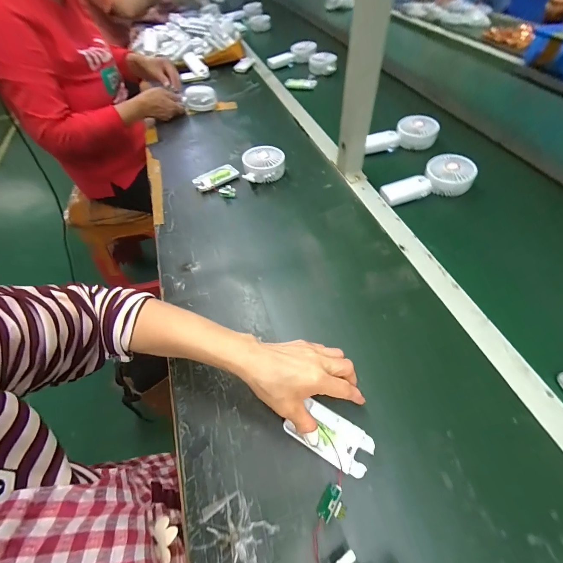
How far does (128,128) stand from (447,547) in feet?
3.152

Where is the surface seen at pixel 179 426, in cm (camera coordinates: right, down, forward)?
(-12.2, 17.4, 34.2)

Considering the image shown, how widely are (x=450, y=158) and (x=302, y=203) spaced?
12.17 inches

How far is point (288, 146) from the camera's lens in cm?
72.4

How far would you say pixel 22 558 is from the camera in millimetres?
161

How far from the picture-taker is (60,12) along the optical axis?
0.614 metres

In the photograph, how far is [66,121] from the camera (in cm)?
62.6

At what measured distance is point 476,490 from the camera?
28.9 centimetres

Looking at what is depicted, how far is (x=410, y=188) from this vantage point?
572 mm

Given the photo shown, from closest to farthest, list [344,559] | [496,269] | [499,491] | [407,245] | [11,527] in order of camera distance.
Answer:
[11,527]
[344,559]
[499,491]
[407,245]
[496,269]

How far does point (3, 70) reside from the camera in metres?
0.544

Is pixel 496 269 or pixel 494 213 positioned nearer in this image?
pixel 496 269

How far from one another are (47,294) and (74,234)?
79.9cm

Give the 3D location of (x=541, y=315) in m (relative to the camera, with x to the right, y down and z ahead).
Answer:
(0.461, 0.060, 0.497)

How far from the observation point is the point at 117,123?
71.0 cm

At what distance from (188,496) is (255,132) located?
2.515 ft

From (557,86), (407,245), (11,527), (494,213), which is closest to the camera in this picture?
(11,527)

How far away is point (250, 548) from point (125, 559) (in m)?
0.124

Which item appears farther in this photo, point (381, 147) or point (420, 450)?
point (381, 147)

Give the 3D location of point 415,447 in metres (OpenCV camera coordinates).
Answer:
(0.154, 0.190, 0.321)

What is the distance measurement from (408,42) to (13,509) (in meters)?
1.283

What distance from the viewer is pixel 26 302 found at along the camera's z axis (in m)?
0.255

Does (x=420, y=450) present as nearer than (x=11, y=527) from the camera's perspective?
No
